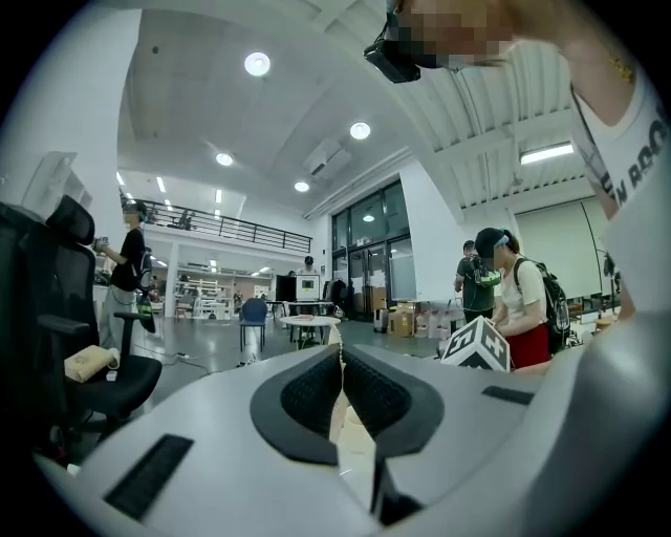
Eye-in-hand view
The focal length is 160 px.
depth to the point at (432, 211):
332cm
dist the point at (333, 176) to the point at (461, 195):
452cm
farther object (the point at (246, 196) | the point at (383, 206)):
the point at (246, 196)
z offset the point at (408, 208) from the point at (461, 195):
144cm
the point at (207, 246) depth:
425cm
